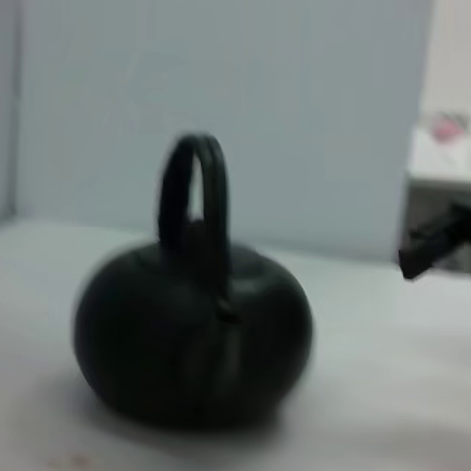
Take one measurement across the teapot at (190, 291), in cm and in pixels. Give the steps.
Physical size ≈ 11.1 cm
Opposite edges: (127, 251), (305, 363)
Apparent size = √((305 − 127)² + (363 − 251)²) = 210 px
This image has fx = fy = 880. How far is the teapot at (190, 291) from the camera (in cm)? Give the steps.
Depth = focal length × physical size ÷ apparent size = 880 × 11.1 ÷ 210 = 46.5 cm
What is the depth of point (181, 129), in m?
0.88
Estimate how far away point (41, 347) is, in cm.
57.7
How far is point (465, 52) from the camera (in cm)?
246.1
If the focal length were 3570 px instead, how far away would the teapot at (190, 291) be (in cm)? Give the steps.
Depth = focal length × physical size ÷ apparent size = 3570 × 11.1 ÷ 210 = 188.7 cm
